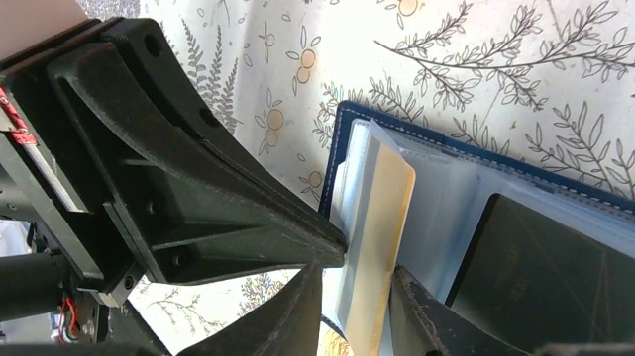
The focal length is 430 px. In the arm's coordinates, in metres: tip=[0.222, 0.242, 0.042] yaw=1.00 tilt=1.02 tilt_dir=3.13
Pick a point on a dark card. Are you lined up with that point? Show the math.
Dark card: pixel (549, 288)
Where the gripper would land if lowered straight down: (382, 267)
Gap right in the image ≈ 0.059 m
Gap up in the image ≈ 0.000 m
Image right, in the arm's axes = (cos(yaw), sin(yaw)) = (cos(1.00), sin(1.00)) = (0.540, 0.841)
Image up, in the arm's axes = (-sin(yaw), cos(yaw)) = (-0.841, 0.540)
Move = gap right * image right + gap up * image up = 0.059 * (0.540, 0.841) + 0.000 * (-0.841, 0.540) = (0.032, 0.050) m
Target = tip + move = (0.222, 0.242) + (0.032, 0.050) = (0.254, 0.292) m
Length of the move = sqrt(0.032^2 + 0.050^2) = 0.059 m
Lined up (within 0.02 m)? 0.059 >= 0.02, so no
